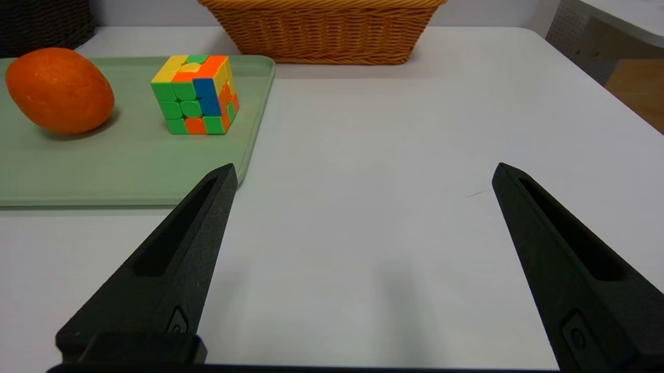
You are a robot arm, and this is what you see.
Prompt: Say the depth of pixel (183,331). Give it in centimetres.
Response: Approx. 8 centimetres

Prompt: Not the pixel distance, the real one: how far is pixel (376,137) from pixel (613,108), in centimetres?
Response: Approx. 27 centimetres

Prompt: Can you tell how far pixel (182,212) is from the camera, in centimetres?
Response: Approx. 9 centimetres

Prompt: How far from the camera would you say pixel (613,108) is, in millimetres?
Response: Approx. 368 millimetres

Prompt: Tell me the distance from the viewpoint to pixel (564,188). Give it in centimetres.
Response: Approx. 27 centimetres

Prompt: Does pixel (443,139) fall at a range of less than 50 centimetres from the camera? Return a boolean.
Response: True

